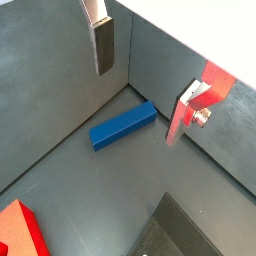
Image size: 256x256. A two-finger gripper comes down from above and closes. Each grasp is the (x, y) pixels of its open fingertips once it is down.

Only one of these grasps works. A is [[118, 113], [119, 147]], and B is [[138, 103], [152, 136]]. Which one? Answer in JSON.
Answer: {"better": "A", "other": "off_balance"}

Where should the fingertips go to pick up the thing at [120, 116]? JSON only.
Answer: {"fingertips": [[117, 110], [130, 145]]}

